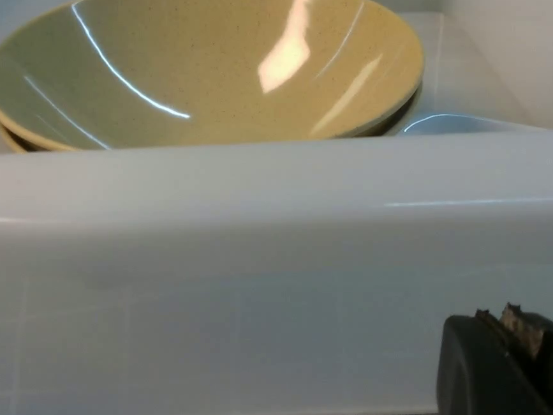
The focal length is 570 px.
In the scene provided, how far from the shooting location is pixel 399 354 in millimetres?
193

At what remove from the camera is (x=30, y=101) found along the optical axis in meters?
0.311

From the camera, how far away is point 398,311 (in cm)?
17.3

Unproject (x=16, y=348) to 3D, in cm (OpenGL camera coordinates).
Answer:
(-8.4, -4.6, -18.6)

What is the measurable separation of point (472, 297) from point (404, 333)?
2.8 cm

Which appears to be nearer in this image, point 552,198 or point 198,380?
point 552,198

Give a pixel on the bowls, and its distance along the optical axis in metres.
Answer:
(201, 64), 0.388 metres

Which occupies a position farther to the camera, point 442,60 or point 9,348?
point 442,60

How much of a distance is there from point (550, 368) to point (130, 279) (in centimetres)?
10.2

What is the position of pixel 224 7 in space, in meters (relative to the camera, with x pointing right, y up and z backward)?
(-0.035, 0.134, -0.388)

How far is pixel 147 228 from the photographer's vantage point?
14.0 cm

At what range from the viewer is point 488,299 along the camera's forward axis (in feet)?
0.546

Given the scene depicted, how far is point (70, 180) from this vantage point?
0.478 feet

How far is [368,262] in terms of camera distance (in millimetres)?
153

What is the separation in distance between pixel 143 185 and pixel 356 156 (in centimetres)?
5.4

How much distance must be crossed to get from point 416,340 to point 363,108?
0.537 feet

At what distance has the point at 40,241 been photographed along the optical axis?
14.3cm

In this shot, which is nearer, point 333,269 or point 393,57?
point 333,269
